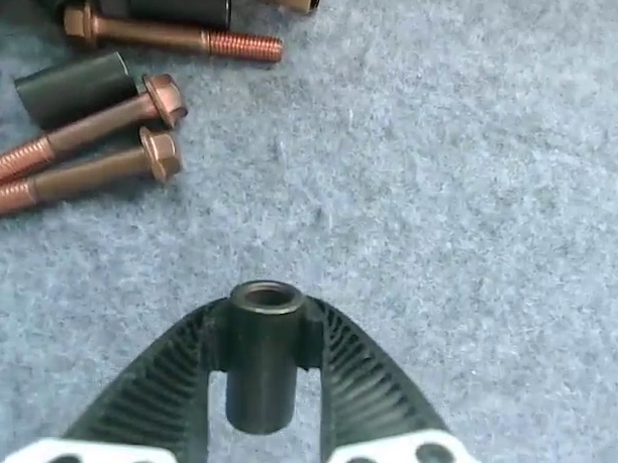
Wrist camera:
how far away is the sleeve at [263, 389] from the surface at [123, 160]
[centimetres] 8.6 centimetres
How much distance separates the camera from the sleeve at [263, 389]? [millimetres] 110 millimetres
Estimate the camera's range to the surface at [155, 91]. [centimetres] 14.8 centimetres
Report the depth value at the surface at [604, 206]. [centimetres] 18.5 centimetres
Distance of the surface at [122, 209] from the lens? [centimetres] 15.5 centimetres
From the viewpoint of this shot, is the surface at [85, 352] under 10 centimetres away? no
